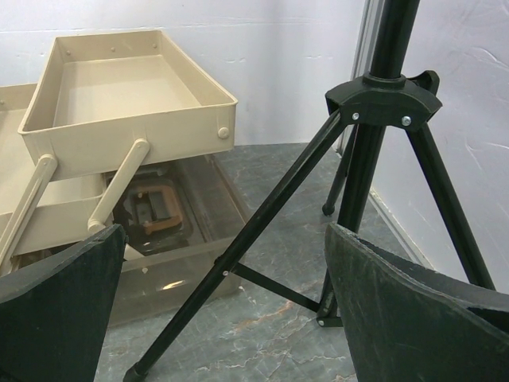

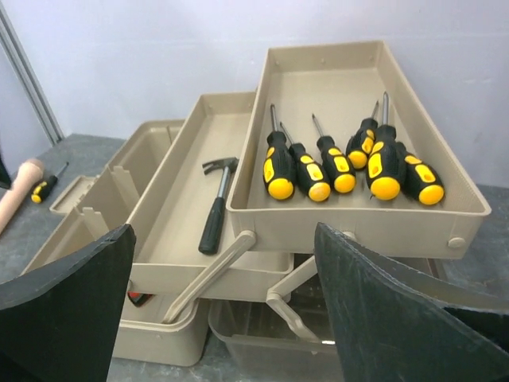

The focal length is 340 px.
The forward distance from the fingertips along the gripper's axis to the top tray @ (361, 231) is 4.5 cm.
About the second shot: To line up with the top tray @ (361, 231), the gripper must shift right.
